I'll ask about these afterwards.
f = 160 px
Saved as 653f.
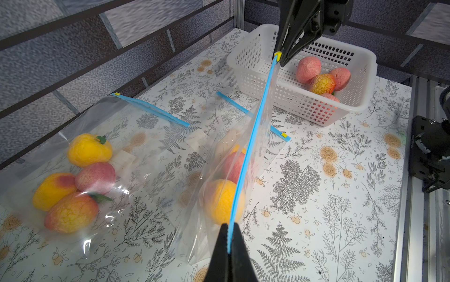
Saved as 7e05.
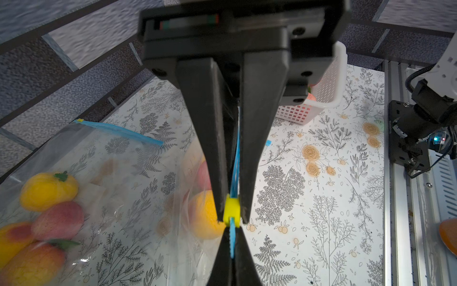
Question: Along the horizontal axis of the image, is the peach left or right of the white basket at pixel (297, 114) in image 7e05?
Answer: Left.

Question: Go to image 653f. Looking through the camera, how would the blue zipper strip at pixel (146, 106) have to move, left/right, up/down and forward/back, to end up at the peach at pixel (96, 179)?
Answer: Left 1.7 centimeters, down 16.0 centimeters and back 15.2 centimeters.

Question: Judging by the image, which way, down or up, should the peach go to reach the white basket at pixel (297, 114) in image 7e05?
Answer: Up.

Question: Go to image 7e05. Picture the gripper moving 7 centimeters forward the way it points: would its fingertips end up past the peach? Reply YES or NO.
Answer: NO.

